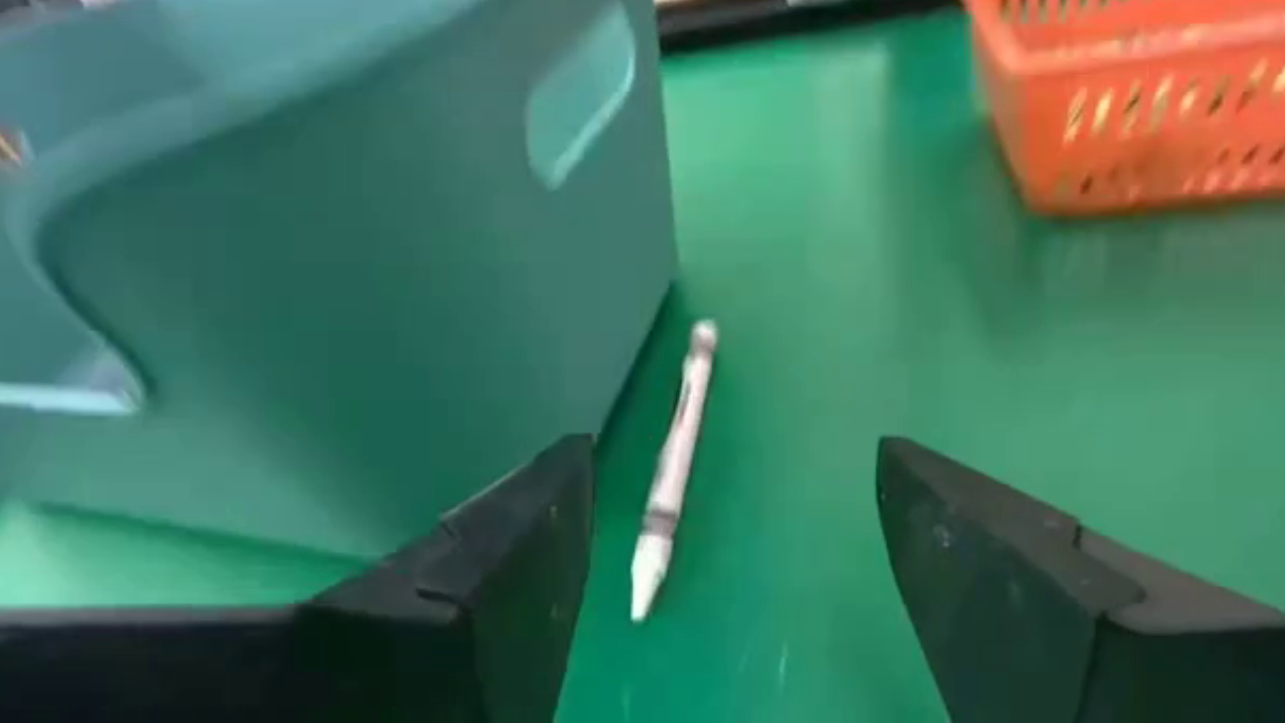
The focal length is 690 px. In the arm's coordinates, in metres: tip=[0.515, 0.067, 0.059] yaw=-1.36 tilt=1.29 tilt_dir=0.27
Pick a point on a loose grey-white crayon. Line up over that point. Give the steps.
Loose grey-white crayon: at (674, 468)
Going straight down, the gripper lands at: (783, 645)
Gap right in the picture ≈ -0.022 m
Gap up in the picture ≈ 0.047 m
Picture right, in the arm's axes = (cos(yaw), sin(yaw)) = (cos(-1.36), sin(-1.36)) = (0.209, -0.978)
Picture up, in the arm's axes = (-sin(yaw), cos(yaw)) = (0.978, 0.209)
Move = gap right × picture right + gap up × picture up = -0.022 × (0.209, -0.978) + 0.047 × (0.978, 0.209) = (0.041, 0.031) m
New position = tip + move = (0.515, 0.067) + (0.041, 0.031) = (0.556, 0.098) m
Distance to move = √(0.041² + 0.031²) = 0.051 m
Lined up already (within 0.02 m)? 0.051 ≥ 0.02, so no
